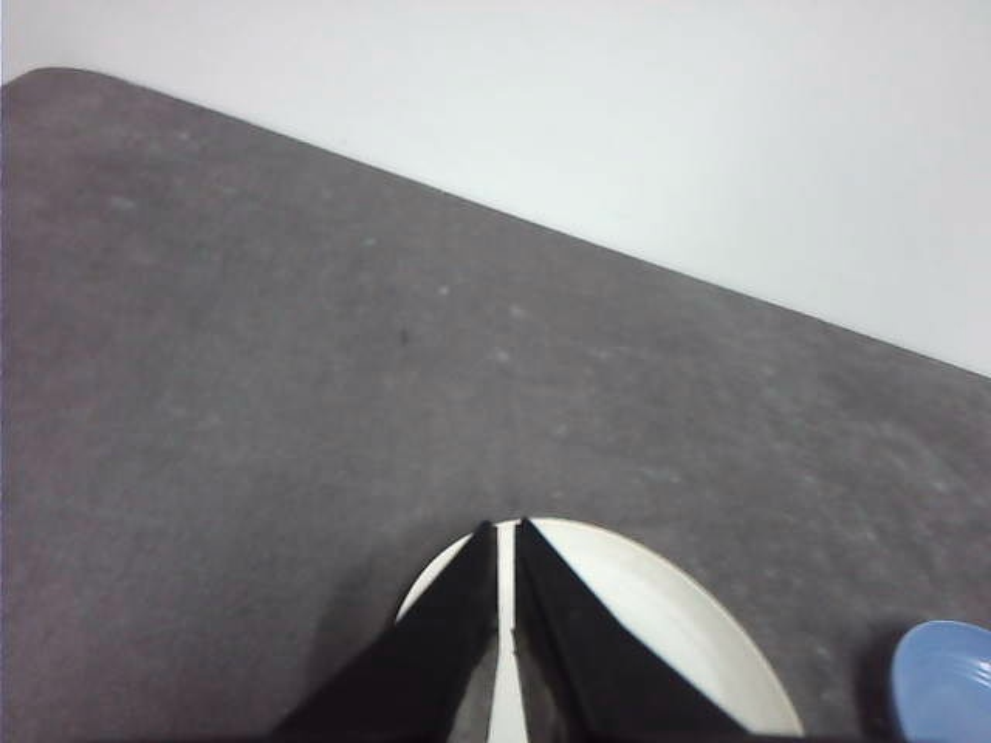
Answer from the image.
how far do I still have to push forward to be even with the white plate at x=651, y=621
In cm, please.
approximately 20.0 cm
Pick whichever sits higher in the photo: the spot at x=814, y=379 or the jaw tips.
the spot at x=814, y=379
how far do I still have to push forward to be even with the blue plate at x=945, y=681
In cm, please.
approximately 22.5 cm
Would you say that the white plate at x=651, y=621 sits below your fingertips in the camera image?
yes
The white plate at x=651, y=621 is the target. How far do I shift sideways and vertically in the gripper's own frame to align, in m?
right by 0.075 m / down by 0.185 m
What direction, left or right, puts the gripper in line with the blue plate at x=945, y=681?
right
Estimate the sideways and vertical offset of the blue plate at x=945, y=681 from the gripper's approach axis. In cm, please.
right by 26.1 cm / down by 25.1 cm
